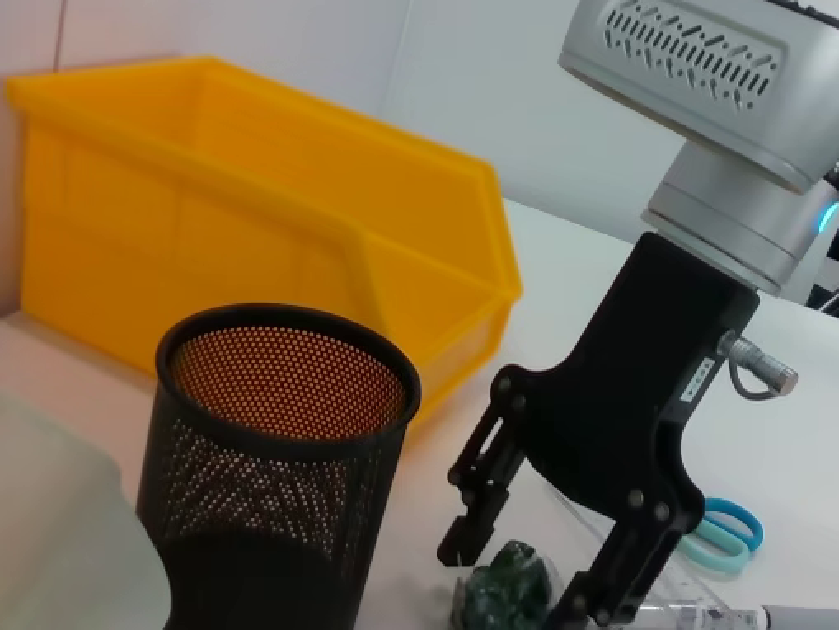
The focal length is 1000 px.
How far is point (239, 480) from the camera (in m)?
0.290
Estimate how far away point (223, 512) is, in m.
0.295
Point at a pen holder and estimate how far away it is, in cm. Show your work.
Position in the image: (282, 484)
Opposite edges: (144, 457), (389, 488)
Size in pixels = √((389 − 144)² + (488 − 457)²) = 247 px
Physical size ≈ 7.6 cm
Distance from the camera = focal length × physical size ÷ size in pixels = 1000 × 7.6 ÷ 247 = 30.8 cm
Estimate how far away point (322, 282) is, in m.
0.412
